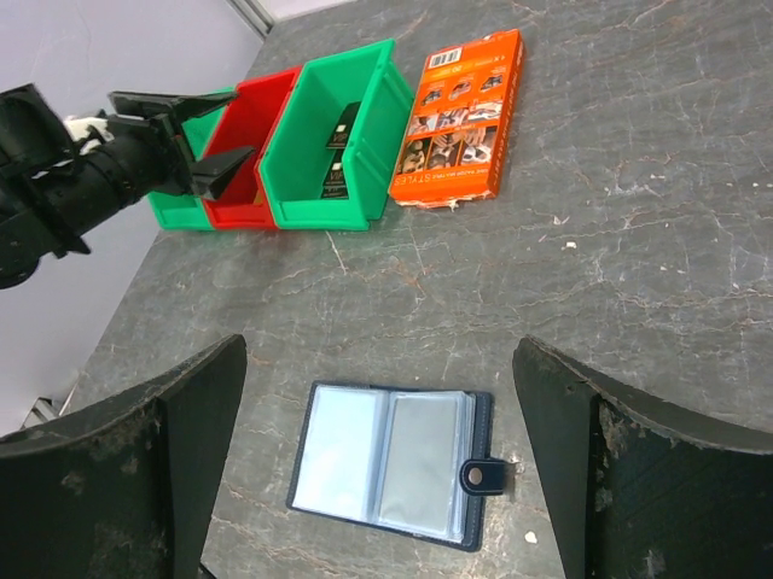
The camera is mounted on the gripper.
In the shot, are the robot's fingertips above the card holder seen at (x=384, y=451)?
Yes.

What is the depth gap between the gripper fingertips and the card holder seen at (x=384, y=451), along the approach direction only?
5.0 cm along the approach axis.

